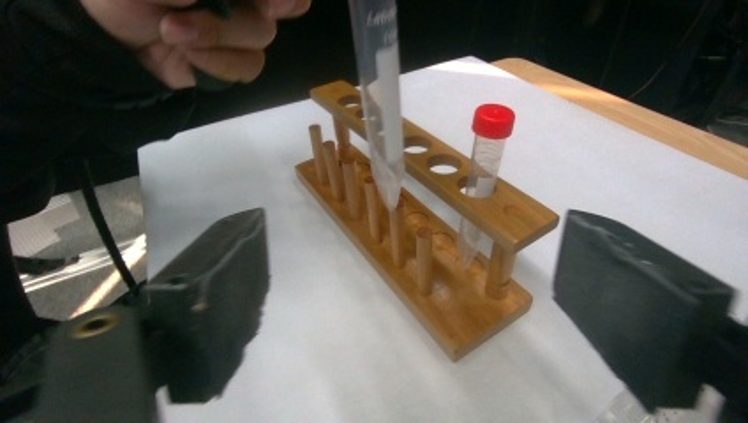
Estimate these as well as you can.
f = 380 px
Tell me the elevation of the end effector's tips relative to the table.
14.8cm
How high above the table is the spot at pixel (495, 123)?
12.9cm
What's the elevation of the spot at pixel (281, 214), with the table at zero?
0.0cm
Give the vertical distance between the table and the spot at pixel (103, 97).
13.6cm
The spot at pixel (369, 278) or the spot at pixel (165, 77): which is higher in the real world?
the spot at pixel (165, 77)
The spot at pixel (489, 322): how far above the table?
1.5cm
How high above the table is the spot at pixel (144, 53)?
16.1cm
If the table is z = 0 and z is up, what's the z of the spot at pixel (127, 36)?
17.3cm
